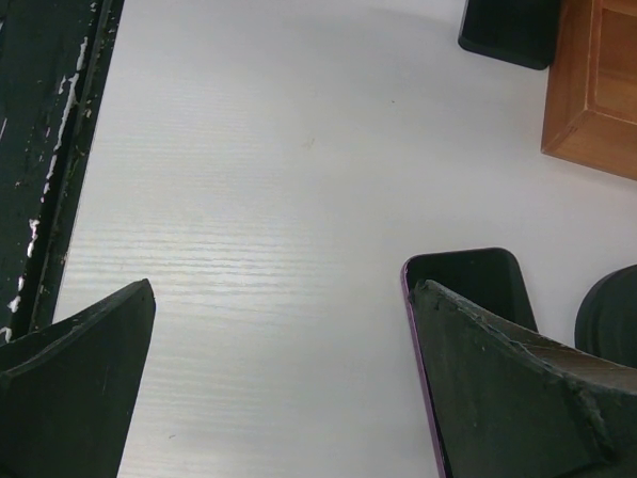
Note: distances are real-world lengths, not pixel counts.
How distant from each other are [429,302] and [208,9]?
30.6 cm

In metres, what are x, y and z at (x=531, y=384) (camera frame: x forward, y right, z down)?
(0.081, 0.036, 0.025)

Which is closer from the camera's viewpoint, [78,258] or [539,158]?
[78,258]

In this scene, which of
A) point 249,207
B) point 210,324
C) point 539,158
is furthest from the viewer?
point 539,158

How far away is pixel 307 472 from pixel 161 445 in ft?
0.251

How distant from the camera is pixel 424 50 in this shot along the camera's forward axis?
34.9 centimetres

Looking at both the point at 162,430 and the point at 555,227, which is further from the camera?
the point at 555,227

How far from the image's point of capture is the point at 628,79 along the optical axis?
354mm

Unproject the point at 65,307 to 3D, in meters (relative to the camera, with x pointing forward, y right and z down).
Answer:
(0.252, -0.144, 0.039)

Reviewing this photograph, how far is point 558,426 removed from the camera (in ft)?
0.239

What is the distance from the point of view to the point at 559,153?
0.321 m

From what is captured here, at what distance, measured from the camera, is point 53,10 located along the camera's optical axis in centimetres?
32.5

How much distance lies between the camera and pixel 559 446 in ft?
0.239

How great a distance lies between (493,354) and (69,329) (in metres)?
0.090

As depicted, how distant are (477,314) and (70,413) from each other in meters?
0.092

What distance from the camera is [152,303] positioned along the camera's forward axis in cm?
14.4

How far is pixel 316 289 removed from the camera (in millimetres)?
272

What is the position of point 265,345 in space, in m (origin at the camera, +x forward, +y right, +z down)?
(0.257, -0.030, 0.059)

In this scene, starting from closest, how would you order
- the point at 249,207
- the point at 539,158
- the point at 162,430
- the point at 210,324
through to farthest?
the point at 162,430 < the point at 210,324 < the point at 249,207 < the point at 539,158

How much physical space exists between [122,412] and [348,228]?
0.192 m

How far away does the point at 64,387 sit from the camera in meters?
0.087

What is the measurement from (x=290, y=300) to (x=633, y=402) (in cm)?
21.8

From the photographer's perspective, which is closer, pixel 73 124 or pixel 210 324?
pixel 210 324
